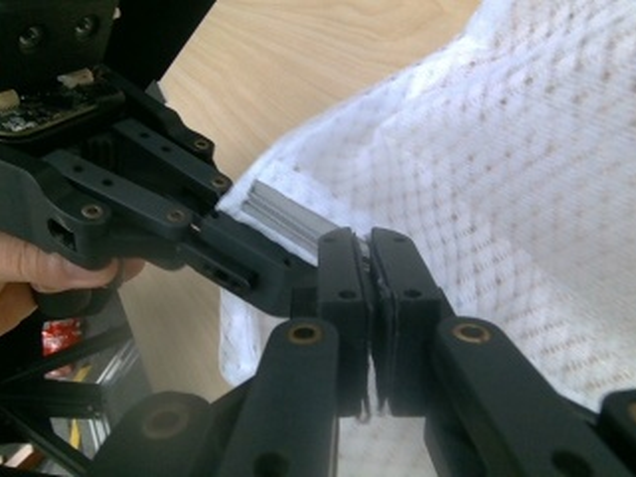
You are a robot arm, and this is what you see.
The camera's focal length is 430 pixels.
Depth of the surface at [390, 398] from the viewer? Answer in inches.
3in

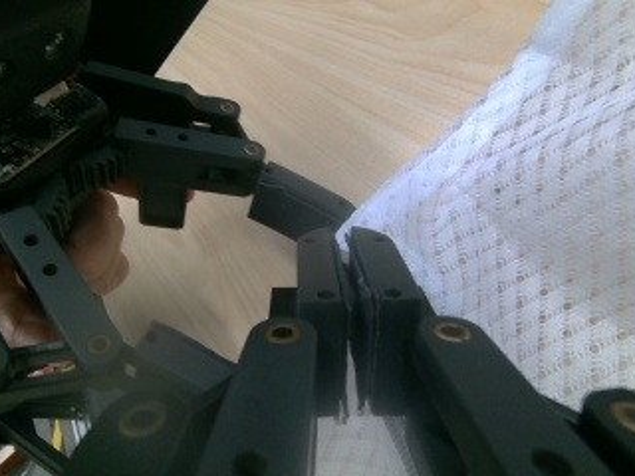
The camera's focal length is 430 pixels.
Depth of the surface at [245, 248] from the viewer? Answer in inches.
9in

